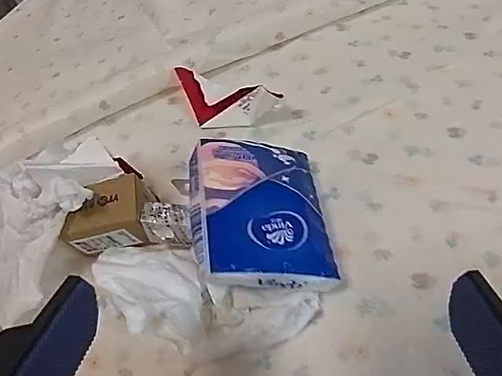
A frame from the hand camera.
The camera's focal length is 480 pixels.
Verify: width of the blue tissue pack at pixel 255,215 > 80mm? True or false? false
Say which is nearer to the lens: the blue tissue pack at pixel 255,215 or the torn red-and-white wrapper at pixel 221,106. blue tissue pack
